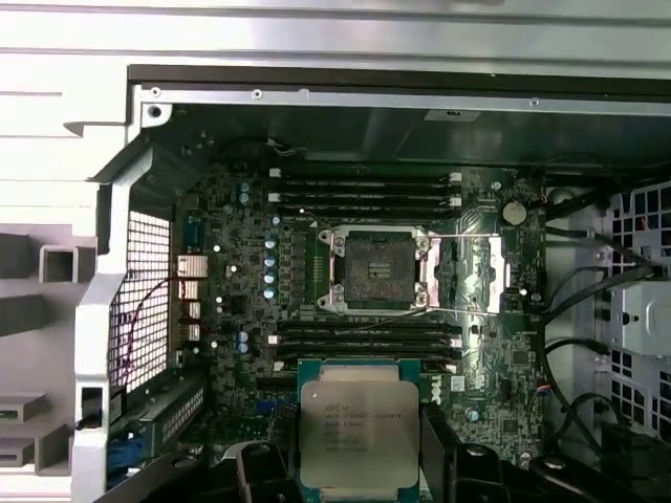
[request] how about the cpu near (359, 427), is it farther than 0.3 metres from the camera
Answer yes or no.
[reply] No.
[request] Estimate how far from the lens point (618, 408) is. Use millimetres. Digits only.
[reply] 349
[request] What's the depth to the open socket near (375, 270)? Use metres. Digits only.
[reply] 0.350
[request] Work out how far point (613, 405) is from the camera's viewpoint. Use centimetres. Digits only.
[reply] 35.1
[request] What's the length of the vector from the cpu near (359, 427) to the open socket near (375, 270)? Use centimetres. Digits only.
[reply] 20.9
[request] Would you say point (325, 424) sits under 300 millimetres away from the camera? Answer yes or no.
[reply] Yes.
